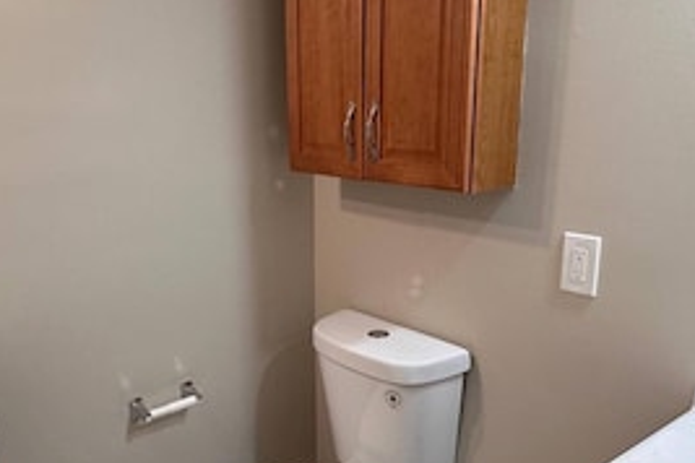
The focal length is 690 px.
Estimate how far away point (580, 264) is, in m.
1.422
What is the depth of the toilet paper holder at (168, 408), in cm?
184.3
